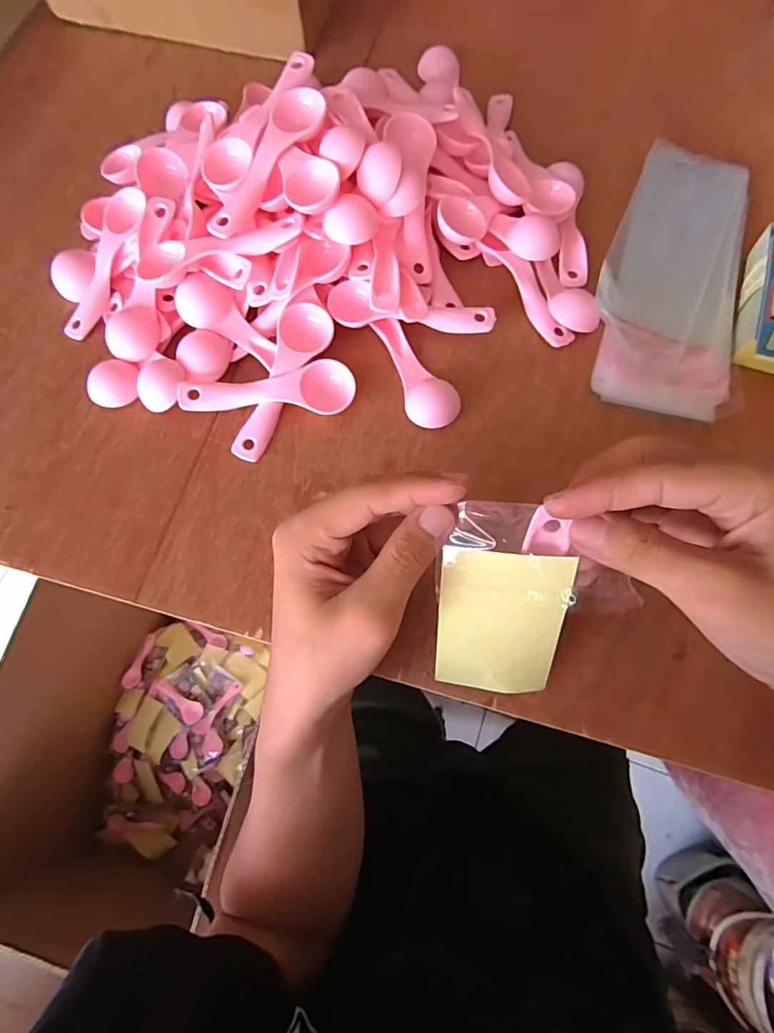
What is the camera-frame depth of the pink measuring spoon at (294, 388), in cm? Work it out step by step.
Edge pixels: (178, 388), (356, 388)
True size across the view ≈ 12.1 cm
Apparent size = 356 - 178 = 178 px
Focal length ≈ 500 px
Depth = focal length * true size / apparent size = 500 * 12.1 / 178 = 34.0 cm
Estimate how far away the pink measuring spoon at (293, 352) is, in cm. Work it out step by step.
Edge pixels: (316, 304), (246, 461)
True size across the view ≈ 11.7 cm
Apparent size = sqrt((316 - 246)^2 + (461 - 304)^2) = 172 px
Depth = focal length * true size / apparent size = 500 * 11.7 / 172 = 34.0 cm
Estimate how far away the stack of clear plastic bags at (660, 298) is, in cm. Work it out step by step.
Edge pixels: (681, 148), (656, 413)
True size across the view ≈ 19.3 cm
Apparent size = sqrt((681 - 656)^2 + (413 - 148)^2) = 266 px
Depth = focal length * true size / apparent size = 500 * 19.3 / 266 = 36.3 cm
